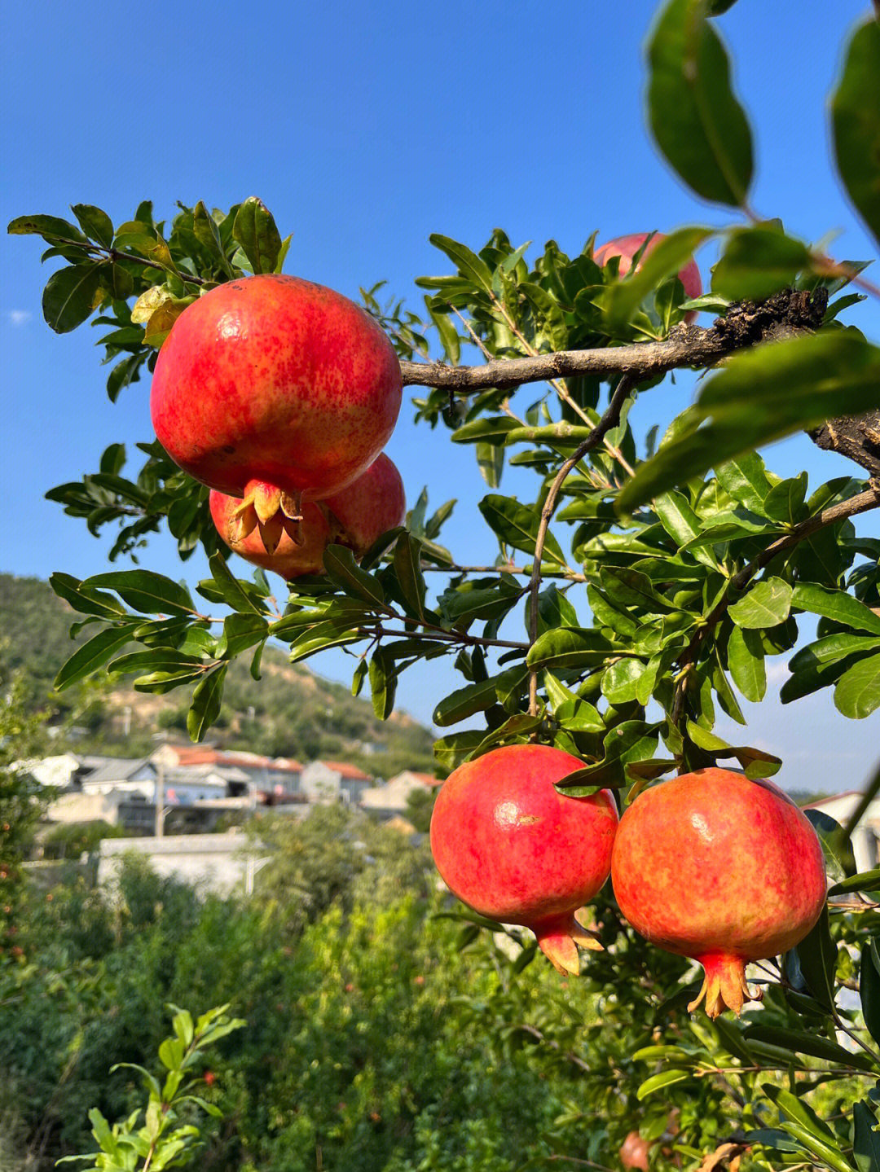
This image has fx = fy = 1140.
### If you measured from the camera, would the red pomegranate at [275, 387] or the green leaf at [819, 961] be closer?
the red pomegranate

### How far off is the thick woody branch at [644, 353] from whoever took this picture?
47.9 cm

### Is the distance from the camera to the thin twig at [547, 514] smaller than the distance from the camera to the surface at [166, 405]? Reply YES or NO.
NO

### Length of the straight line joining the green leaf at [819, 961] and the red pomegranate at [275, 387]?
37.0 cm

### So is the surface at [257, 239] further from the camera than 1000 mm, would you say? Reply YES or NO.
NO

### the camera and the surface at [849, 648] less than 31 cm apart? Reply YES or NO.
NO

